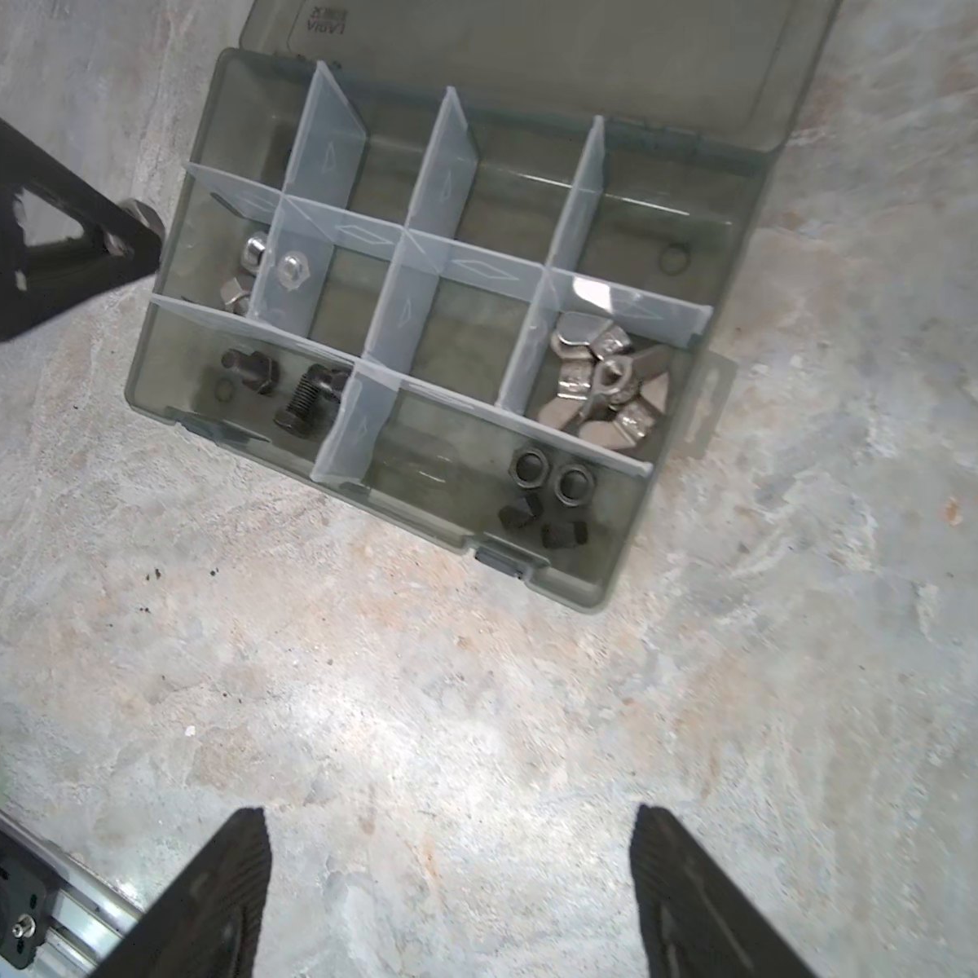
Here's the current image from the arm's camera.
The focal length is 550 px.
Compute the up-down displacement of the lid at <705, 66> from the gripper's pointing axis in the gripper's own frame. I need it in inches. Roughly is fine. -> Up: 6 inches
Estimate the sideways and vertical offset of the silver nut at <292, 270> from the gripper's line of sight. I need it in inches. Roughly is fine. -> Left: 3 inches and up: 3 inches
fingertips to the silver nut at <292, 270>, forward component along the gripper's axis only in inches? Roughly is fine. -> 11 inches
How much does the wrist need to advance for the fingertips to be even with the lid at <705, 66> in inches? Roughly is fine. -> 11 inches
The lid at <705, 66> is on the left or the right of the end effector? -> Right
